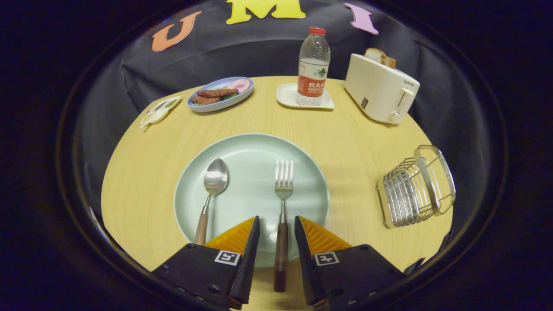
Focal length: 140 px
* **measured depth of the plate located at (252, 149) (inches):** 8.6
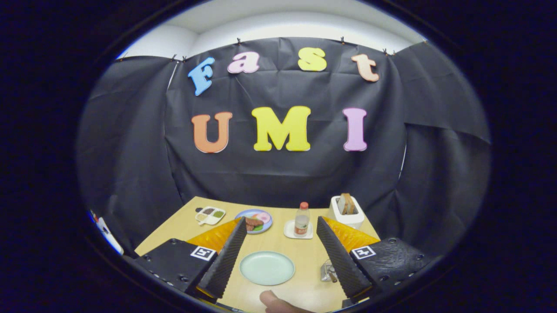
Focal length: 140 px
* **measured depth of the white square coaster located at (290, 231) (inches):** 23.6
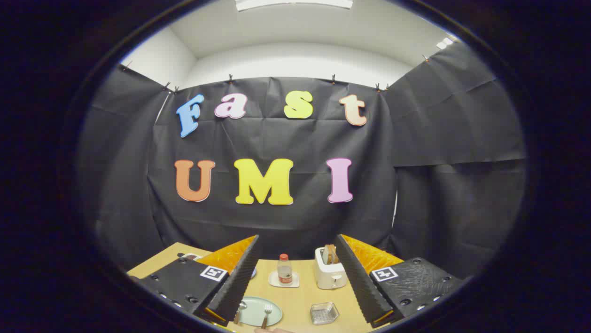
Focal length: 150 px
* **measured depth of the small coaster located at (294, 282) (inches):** 19.2
